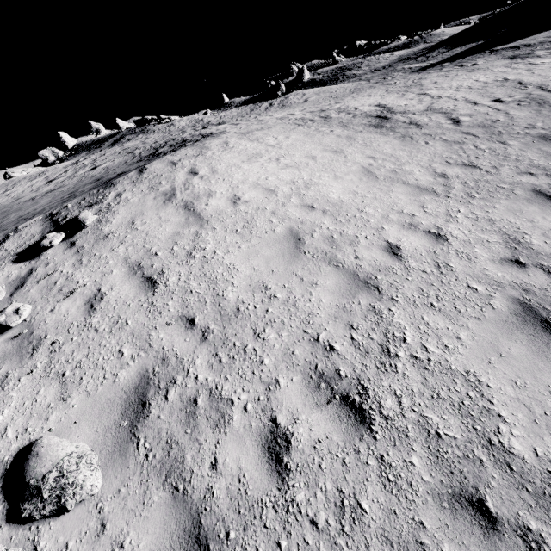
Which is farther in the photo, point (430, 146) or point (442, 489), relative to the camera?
point (430, 146)

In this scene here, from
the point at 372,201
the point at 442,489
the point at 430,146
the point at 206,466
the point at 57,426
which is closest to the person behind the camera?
the point at 442,489

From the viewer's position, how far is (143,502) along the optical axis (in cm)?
304

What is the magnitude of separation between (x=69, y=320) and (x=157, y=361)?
2.09 metres

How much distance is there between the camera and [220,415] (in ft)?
11.8

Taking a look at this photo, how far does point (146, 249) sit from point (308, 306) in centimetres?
396

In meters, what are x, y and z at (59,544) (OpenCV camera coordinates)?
(-2.24, 2.79, 2.86)

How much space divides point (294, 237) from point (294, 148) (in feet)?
21.4

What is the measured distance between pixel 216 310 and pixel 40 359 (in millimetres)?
2883

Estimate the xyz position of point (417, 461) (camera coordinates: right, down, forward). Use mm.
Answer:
(1570, 2053, 3035)

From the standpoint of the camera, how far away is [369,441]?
10.6 feet

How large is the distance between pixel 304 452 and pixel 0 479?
366cm

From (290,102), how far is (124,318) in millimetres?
32386

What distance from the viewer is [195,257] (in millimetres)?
5848

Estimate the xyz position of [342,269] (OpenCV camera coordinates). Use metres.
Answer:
(1.27, -0.11, 5.25)

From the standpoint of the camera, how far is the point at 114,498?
3.09 m

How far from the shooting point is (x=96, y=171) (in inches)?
694

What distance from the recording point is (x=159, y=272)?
554 cm

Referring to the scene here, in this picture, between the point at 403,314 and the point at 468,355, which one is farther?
the point at 403,314

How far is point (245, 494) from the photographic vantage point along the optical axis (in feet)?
9.86

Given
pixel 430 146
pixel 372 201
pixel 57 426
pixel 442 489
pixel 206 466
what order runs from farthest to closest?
pixel 430 146, pixel 372 201, pixel 57 426, pixel 206 466, pixel 442 489

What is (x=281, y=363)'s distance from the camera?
3996 millimetres

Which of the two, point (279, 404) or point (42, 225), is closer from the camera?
point (279, 404)
